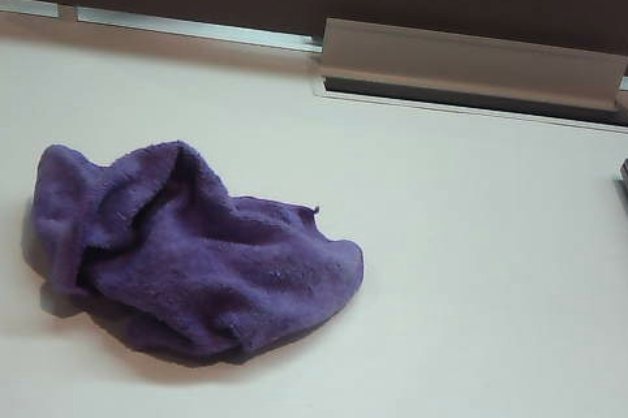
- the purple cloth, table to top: 70 millimeters
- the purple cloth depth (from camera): 301 millimeters
